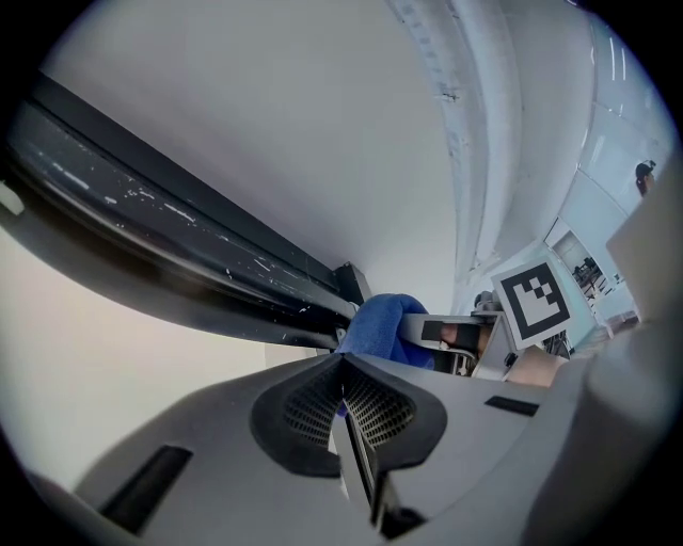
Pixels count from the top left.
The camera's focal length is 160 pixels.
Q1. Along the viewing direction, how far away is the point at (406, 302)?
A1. 162 millimeters

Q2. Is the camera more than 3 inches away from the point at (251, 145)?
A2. yes

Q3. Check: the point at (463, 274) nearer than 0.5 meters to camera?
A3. no

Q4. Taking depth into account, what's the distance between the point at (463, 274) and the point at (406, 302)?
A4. 1388 millimeters

